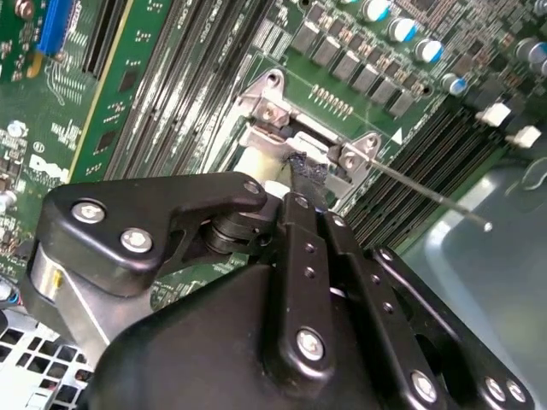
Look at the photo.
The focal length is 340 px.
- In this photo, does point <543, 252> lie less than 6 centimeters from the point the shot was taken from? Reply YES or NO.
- NO
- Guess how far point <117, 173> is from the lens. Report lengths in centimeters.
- Approximately 17 centimeters
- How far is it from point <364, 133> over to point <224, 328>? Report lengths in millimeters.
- Approximately 125 millimeters
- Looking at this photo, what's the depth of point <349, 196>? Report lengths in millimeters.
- Approximately 179 millimeters
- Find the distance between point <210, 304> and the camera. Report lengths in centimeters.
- Approximately 7 centimeters
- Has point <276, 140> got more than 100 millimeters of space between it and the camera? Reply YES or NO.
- YES
